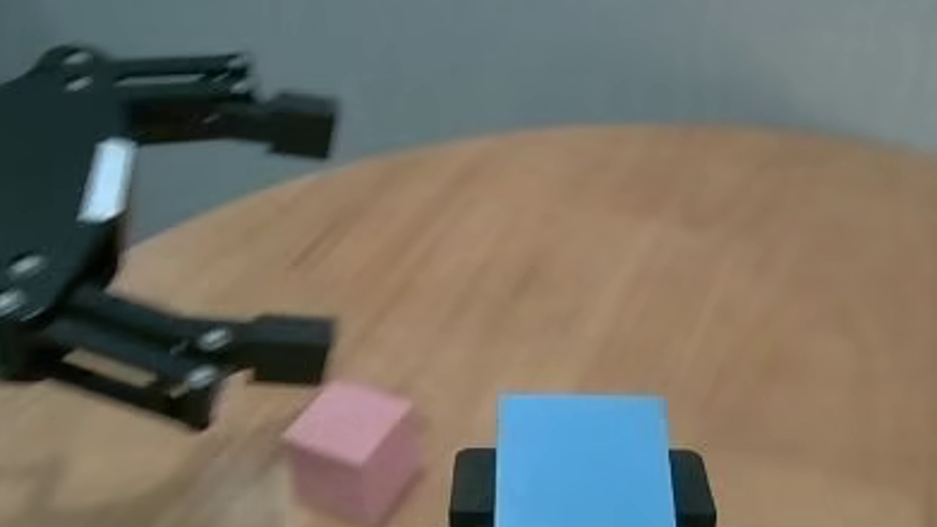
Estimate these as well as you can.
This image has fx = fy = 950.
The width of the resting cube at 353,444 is 4.2 cm.
